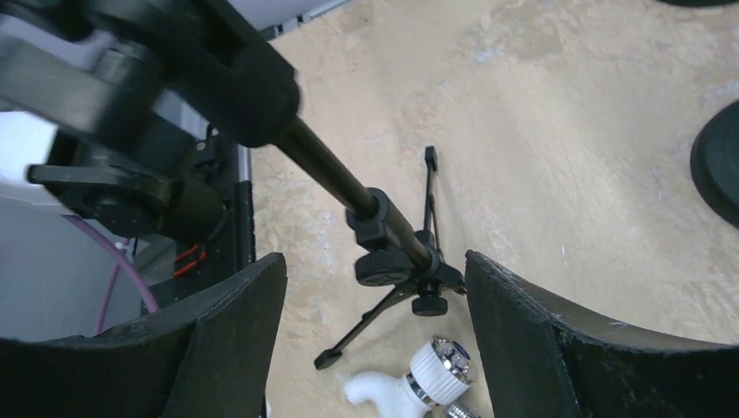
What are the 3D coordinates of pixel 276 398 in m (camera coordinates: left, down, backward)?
(0.079, 0.146, -0.298)

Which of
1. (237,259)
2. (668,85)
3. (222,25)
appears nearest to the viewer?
(222,25)

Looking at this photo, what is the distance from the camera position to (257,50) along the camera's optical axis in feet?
0.246

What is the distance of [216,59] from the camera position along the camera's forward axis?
0.229 feet

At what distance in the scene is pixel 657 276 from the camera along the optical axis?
24.1cm

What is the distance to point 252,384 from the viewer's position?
0.109 meters

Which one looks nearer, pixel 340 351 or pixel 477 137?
pixel 340 351

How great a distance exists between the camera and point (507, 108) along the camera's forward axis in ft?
1.054

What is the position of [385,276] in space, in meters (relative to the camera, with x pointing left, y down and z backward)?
(-0.003, 0.024, -0.145)

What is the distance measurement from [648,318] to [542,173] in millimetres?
119

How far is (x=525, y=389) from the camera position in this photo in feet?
0.305

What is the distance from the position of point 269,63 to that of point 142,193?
0.231m

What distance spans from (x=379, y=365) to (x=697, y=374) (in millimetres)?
254

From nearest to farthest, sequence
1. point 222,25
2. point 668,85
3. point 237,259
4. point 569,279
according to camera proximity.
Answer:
point 222,25 < point 569,279 < point 668,85 < point 237,259

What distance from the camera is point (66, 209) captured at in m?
0.263

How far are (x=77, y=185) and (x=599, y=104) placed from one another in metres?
0.379

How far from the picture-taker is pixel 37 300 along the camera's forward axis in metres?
0.392

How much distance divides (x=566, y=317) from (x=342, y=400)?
239mm

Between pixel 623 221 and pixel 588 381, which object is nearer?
pixel 588 381

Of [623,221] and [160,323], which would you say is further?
[623,221]

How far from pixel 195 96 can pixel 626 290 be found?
0.271 metres

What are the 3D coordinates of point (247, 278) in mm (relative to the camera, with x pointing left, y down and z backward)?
(39, 20, -116)

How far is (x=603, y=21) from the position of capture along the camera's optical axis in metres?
0.319
